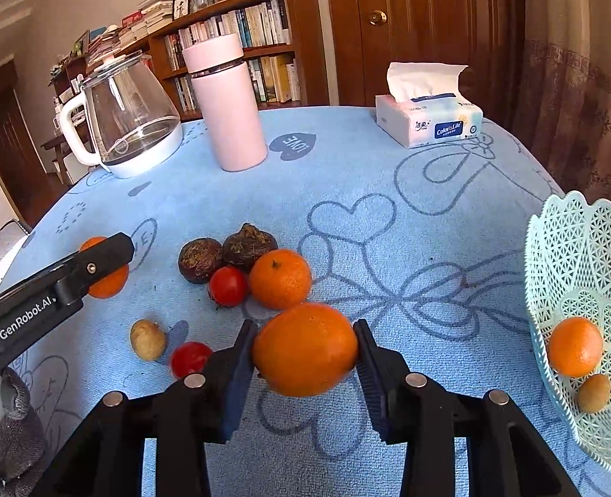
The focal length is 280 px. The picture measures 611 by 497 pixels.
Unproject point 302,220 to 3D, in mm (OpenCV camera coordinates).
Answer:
(-3, -24, 241)

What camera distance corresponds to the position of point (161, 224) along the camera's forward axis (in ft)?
0.88

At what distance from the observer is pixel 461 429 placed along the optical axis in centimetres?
5.9

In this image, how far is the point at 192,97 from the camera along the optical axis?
1249 mm

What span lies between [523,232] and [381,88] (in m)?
1.09

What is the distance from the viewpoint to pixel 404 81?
296 millimetres

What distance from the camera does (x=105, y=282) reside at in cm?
13.2

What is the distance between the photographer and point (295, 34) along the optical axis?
0.83 metres

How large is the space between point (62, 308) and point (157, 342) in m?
0.10

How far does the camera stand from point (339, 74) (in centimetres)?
107.6

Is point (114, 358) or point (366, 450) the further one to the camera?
point (114, 358)

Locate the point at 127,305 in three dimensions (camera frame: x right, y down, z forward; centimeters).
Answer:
(-15.1, 4.7, 20.0)

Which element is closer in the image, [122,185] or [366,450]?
[366,450]

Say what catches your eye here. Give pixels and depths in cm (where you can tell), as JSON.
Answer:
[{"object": "cloth", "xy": [398, 176], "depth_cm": 26.9}, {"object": "orange", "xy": [304, 349], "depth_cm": 9.4}, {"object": "basket", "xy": [600, 250]}]

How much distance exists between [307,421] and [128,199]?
0.34 metres

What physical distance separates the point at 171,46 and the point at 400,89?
4.536 ft

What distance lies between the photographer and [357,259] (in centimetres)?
20.4

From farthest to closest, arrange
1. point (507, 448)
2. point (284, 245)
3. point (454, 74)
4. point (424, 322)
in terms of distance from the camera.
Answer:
point (454, 74)
point (284, 245)
point (424, 322)
point (507, 448)
